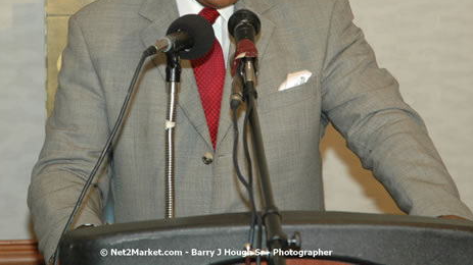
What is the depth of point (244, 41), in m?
2.536
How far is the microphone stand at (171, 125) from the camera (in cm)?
256.5
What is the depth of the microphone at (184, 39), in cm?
254.9
